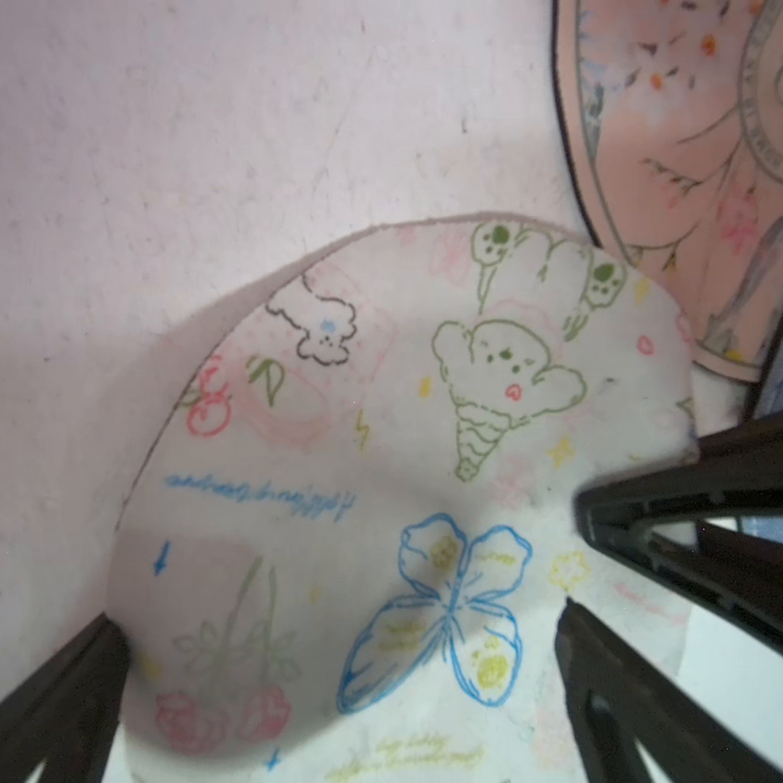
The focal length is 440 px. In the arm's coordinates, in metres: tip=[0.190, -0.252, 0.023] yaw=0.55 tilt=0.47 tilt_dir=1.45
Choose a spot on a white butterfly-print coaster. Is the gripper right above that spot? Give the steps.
White butterfly-print coaster: pixel (387, 440)
Where the gripper would land: (328, 614)
Error right in the picture: about 0.015 m
Error up in the picture: about 0.036 m
Picture right, in the arm's axes = (cos(yaw), sin(yaw)) = (cos(0.55), sin(0.55)) = (0.853, 0.523)
Picture up, in the arm's axes = (-sin(yaw), cos(yaw)) = (-0.523, 0.853)
Move = error right * picture right + error up * picture up = 0.015 * (0.853, 0.523) + 0.036 * (-0.523, 0.853) = (-0.006, 0.039) m
Goal = tip + move = (0.190, -0.252) + (-0.006, 0.039) = (0.184, -0.213) m
Distance to move = sqrt((-0.006)^2 + 0.039^2) = 0.039 m
Lined up (within 0.02 m)? 0.039 >= 0.02, so no
